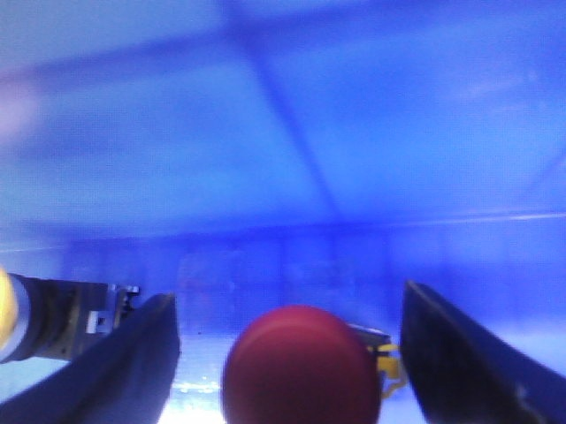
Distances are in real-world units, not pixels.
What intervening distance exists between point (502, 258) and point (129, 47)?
0.497 ft

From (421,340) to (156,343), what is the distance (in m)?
0.061

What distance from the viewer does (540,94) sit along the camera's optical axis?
8.8 centimetres

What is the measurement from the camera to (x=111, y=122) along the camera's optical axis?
0.315 ft

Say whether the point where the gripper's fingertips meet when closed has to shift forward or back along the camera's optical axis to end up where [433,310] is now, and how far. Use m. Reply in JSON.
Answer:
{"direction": "back", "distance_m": 0.020}

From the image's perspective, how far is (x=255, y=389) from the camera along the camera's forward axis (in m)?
0.102

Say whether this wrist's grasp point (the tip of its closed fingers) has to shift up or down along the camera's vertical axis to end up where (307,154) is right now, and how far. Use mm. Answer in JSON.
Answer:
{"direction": "up", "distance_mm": 44}

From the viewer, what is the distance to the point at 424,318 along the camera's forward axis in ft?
0.324

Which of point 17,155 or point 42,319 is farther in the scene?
point 42,319

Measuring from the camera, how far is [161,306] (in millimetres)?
102

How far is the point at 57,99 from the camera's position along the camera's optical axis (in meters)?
0.087

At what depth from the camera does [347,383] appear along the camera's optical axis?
98 mm

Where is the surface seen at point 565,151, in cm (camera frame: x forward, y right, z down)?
(11.5, 7.4, -1.3)

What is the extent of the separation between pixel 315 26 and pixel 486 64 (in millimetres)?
33

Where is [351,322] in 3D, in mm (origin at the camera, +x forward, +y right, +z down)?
(173, 28, 48)

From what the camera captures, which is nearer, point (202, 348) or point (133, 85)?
point (133, 85)

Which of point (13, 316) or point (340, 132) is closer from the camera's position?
point (340, 132)

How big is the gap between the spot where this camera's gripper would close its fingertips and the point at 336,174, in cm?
4.3

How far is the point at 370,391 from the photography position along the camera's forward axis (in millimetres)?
98

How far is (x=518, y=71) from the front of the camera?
0.080 meters

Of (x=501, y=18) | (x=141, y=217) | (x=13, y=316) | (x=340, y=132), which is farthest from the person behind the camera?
(x=141, y=217)

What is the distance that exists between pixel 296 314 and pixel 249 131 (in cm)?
4.6

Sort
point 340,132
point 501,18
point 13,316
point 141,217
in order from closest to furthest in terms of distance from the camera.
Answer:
point 501,18, point 340,132, point 13,316, point 141,217

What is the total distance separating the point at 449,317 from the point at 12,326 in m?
0.117

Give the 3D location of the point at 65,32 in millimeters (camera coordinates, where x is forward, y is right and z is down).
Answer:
(68, -33, -26)

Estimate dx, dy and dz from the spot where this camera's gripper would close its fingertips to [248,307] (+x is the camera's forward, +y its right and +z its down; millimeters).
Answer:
(67, -16, 13)

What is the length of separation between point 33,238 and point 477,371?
18.8cm
